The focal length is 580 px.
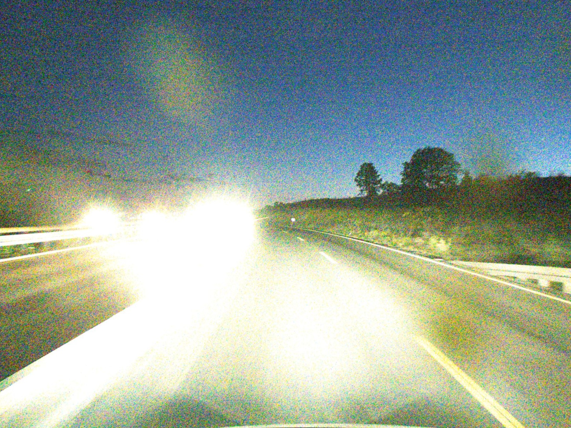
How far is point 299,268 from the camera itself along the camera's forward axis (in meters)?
17.4

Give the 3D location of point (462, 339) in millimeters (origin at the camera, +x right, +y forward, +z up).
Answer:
(2276, 7353, -1543)

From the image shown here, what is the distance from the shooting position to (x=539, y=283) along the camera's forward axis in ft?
49.1

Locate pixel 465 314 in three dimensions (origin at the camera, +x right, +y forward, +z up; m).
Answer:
(3.01, 9.54, -1.60)

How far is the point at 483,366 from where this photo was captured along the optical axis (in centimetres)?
601

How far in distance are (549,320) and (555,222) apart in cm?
2307

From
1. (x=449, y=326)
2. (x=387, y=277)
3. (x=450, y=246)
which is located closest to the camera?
(x=449, y=326)

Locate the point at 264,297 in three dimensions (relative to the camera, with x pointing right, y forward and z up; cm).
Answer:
(-39, 1097, -152)

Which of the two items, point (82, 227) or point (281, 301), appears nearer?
point (281, 301)

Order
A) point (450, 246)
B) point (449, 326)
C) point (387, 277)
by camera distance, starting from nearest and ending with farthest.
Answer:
point (449, 326)
point (387, 277)
point (450, 246)

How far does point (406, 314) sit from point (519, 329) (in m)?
1.91

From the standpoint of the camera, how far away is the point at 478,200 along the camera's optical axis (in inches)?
1866

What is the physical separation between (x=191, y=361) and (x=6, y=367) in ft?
5.88

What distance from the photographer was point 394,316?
9228mm

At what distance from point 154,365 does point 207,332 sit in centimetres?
174

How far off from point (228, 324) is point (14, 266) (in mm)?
10787

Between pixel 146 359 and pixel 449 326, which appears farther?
pixel 449 326

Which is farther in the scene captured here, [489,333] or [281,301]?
[281,301]

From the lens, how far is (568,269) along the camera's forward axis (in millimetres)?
15236

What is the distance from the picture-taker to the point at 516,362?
20.5 ft

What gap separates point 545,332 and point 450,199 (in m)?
49.7

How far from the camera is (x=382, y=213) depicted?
243 feet

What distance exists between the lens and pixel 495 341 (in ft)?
24.0
